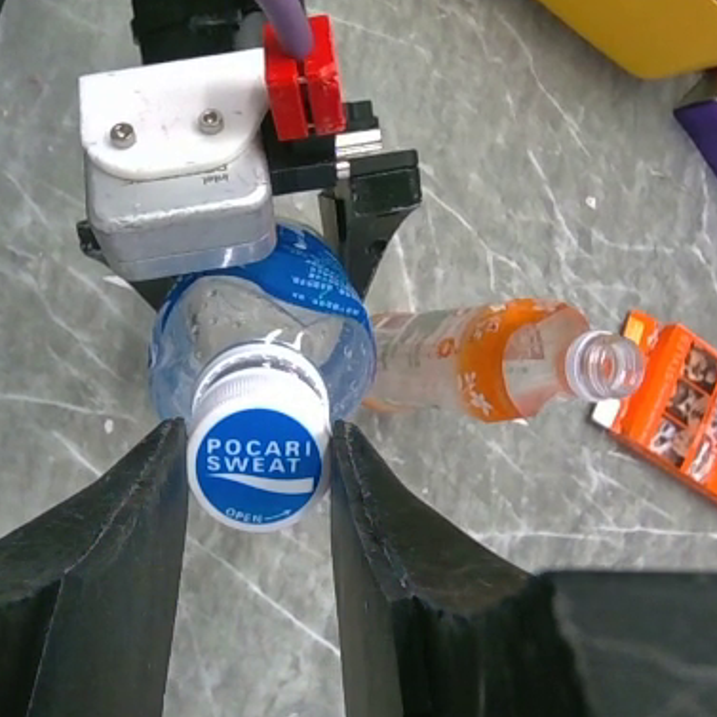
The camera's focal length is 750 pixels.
Seen from the reverse side of a transparent slide of this photo, which side of the orange bottle at column 495, row 362 is the blue-labelled bottle at column 263, row 347 on: left or right? right
Which way should the camera pan to bring the orange bottle at column 495, row 362 to the centre of the view, left or right? right
Towing the blue-labelled bottle at column 263, row 347 and the orange bottle at column 495, row 362 away from the lens together, is the blue-labelled bottle at column 263, row 347 the trailing one? yes
